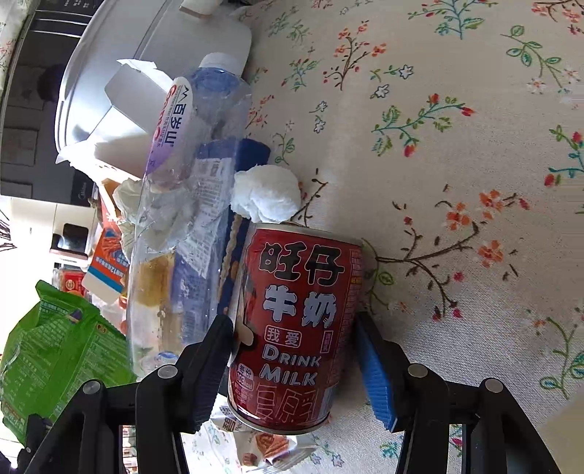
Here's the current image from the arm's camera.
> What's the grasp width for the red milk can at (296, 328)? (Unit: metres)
Approximately 0.045 m
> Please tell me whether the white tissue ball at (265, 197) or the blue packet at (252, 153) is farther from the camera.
The blue packet
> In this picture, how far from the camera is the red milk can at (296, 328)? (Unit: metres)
Approximately 0.092 m
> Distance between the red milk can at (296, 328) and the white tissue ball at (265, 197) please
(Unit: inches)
Approximately 3.2 in
